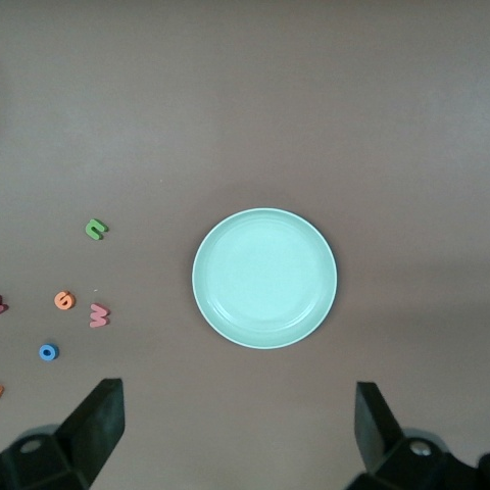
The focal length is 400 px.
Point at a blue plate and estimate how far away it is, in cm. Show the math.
Pixel: (264, 267)
Edges: (192, 278), (336, 278)
Apparent size = 336 − 192 = 144 px
Real size ≈ 19.9 cm
Distance = focal length × real size / apparent size = 400 × 19.9 / 144 = 55.3 cm
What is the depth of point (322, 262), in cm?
54.9
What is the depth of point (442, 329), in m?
0.57
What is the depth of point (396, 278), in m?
0.56
